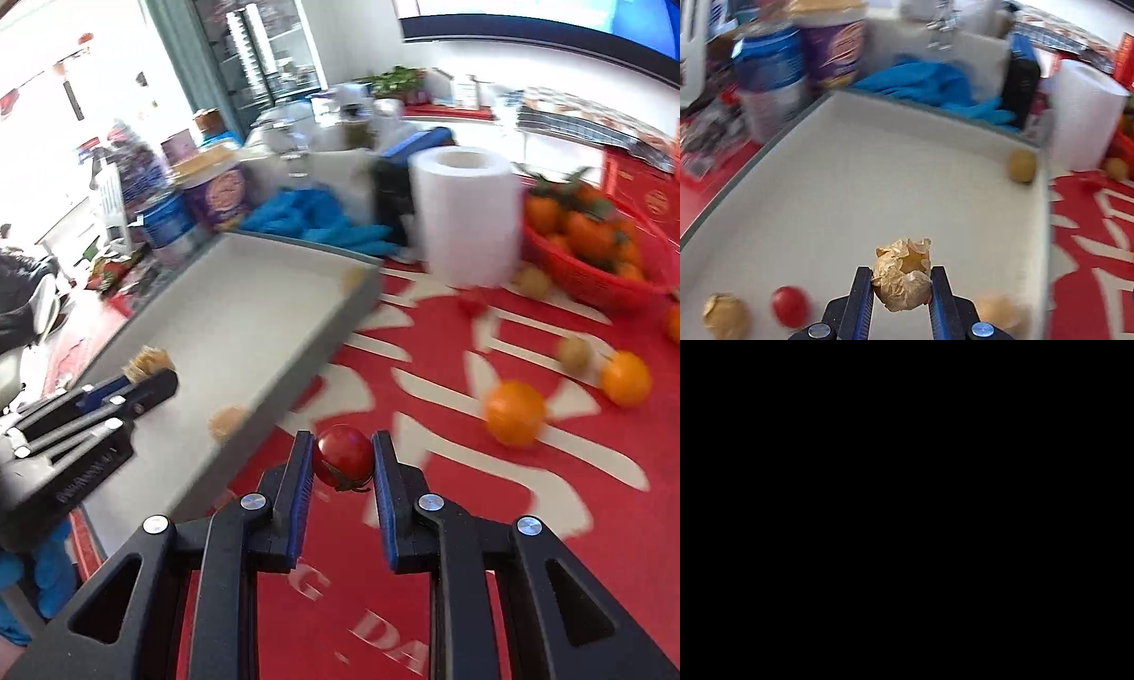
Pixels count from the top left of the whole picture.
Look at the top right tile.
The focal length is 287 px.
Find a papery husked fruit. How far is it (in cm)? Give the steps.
Pixel: (901, 275)
Edges: (901, 239), (901, 311)
Size in the image = 311 − 239 = 72 px
Actual size ≈ 2.9 cm
Distance = focal length × actual size / size in the image = 287 × 2.9 / 72 = 11.6 cm
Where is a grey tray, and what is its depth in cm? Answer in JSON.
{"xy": [832, 185], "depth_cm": 21.9}
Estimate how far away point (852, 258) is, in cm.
17.8
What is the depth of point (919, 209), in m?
0.209
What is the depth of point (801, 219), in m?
0.195
